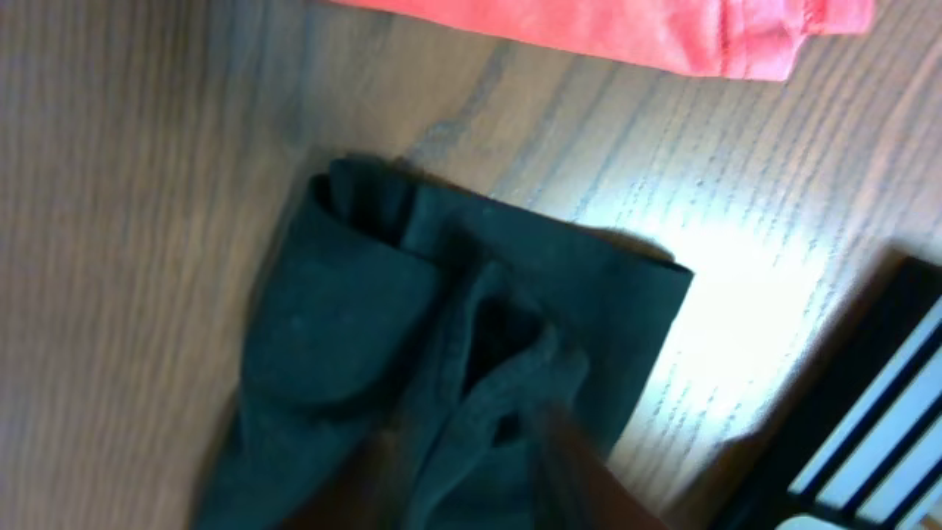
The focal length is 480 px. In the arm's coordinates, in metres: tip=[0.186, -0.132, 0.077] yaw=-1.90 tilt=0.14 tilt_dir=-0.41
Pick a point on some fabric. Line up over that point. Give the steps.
Fabric: at (457, 315)
Spot straight below the gripper: (465, 306)
Gap right in the image ≈ -0.003 m
Gap up in the image ≈ -0.003 m
Image right, in the arm's axes = (cos(yaw), sin(yaw)) = (cos(-1.90), sin(-1.90)) = (-0.323, -0.946)
Image up, in the arm's axes = (-sin(yaw), cos(yaw)) = (0.946, -0.323)
Move = gap right × image right + gap up × image up = -0.003 × (-0.323, -0.946) + (-0.003) × (0.946, -0.323) = (-0.002, 0.004) m
Goal = tip + move = (0.186, -0.132) + (-0.002, 0.004) = (0.184, -0.128) m
Length of the move = √((-0.002)² + 0.004²) = 0.004 m
Lined up to begin with (within 0.02 m)? 0.004 < 0.02, so yes
